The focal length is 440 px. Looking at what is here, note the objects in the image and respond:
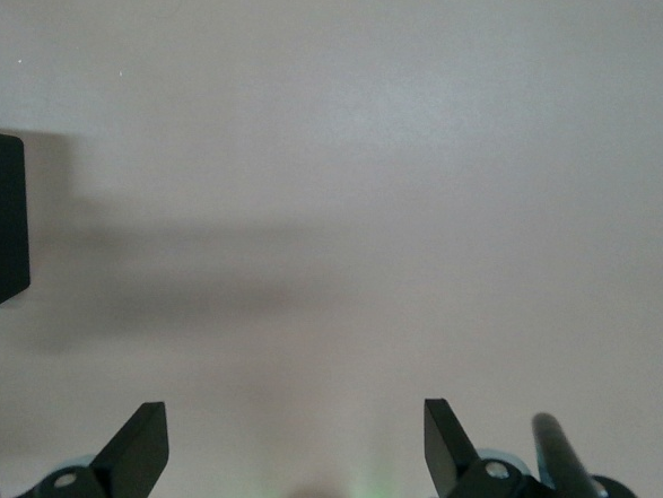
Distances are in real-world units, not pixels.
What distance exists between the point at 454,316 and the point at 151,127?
510mm

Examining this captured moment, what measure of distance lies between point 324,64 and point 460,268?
339mm

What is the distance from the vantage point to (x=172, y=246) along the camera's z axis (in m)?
0.634

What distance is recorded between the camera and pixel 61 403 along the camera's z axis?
2.257 feet

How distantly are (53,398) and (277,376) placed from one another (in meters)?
0.364

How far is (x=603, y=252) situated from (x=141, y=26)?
0.711m

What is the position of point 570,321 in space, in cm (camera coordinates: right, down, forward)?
(35.3, 10.7, 64.6)

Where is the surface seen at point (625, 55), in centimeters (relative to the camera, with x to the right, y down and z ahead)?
(38.4, -25.3, 57.3)

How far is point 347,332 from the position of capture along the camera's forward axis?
65.6cm

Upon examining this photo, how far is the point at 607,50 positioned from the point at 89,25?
2.249 ft

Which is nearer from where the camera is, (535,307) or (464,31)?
(464,31)

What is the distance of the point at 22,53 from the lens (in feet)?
1.911

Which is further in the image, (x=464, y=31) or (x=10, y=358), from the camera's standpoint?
(x=10, y=358)

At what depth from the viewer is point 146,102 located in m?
0.593

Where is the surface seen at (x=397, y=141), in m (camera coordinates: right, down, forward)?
(0.089, -0.147, 0.599)

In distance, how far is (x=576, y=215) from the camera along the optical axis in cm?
61.5

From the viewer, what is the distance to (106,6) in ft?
1.867

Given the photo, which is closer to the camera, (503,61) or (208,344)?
(503,61)

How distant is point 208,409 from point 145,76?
50.2 cm

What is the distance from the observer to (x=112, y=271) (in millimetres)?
643

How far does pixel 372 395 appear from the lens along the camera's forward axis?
0.676 m
